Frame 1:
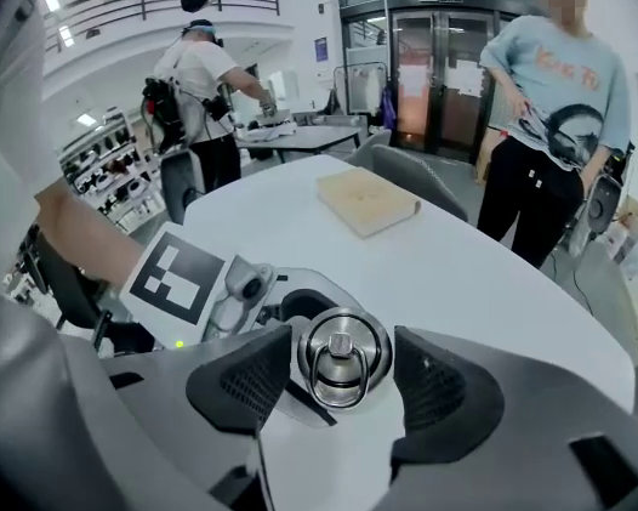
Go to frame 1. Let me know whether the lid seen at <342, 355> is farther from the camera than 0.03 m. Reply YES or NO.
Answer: YES.
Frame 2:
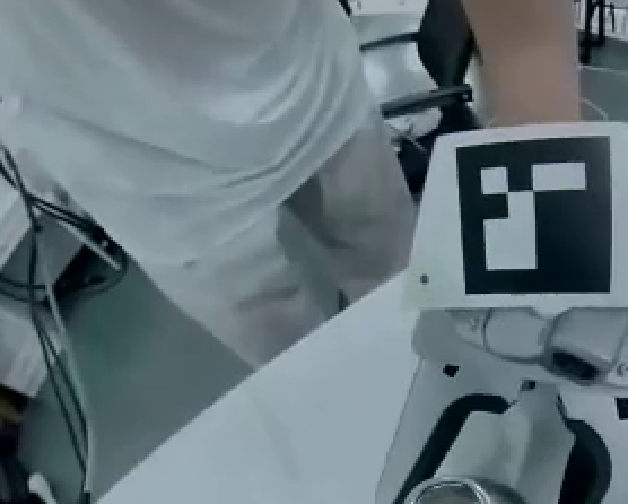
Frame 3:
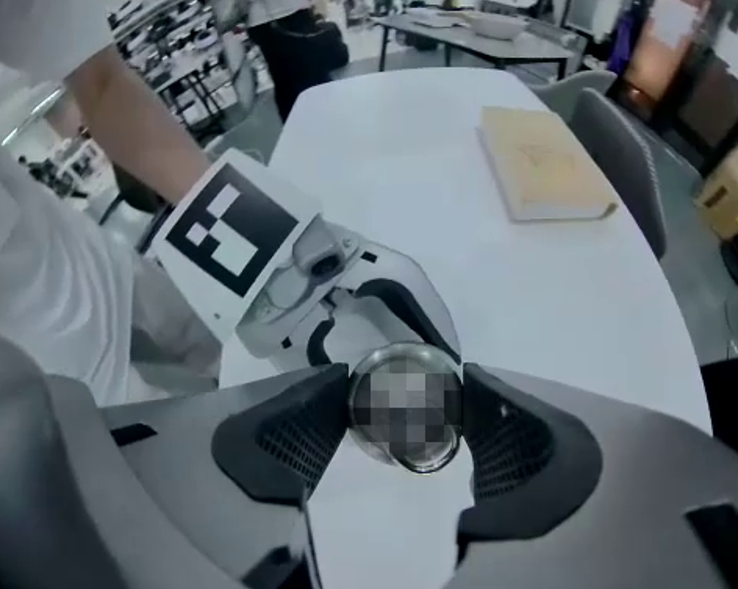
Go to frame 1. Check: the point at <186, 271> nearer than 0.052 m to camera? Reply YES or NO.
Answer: NO.
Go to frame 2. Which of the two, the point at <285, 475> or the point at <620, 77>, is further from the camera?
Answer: point at <620, 77>
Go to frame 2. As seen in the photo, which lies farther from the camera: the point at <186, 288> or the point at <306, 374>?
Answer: point at <186, 288>
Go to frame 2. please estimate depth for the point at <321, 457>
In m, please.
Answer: 0.221
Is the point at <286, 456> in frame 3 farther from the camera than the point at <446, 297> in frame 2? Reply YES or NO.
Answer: NO.
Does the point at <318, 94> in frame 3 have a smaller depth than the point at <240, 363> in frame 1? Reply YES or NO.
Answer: NO.
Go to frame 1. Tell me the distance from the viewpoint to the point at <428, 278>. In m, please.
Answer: 0.250
